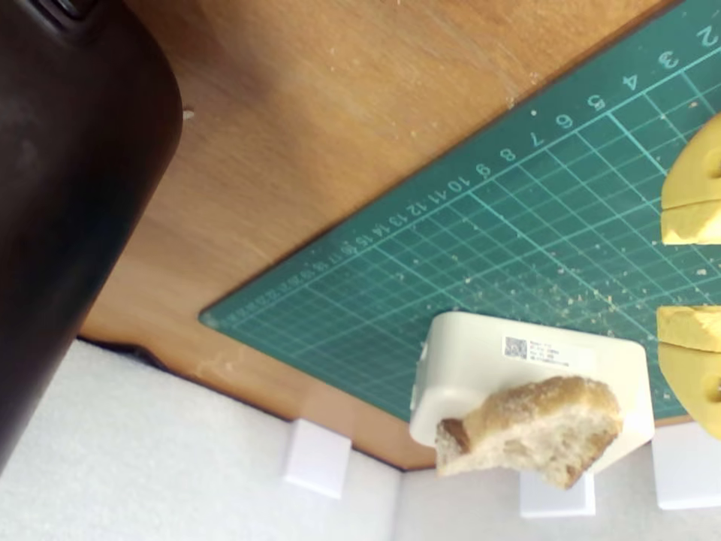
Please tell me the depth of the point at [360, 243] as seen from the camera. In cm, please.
34.4 cm
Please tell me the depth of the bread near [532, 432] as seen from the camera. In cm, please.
32.6 cm
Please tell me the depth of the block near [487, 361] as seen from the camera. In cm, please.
36.5 cm
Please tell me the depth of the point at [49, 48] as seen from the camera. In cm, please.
17.7 cm
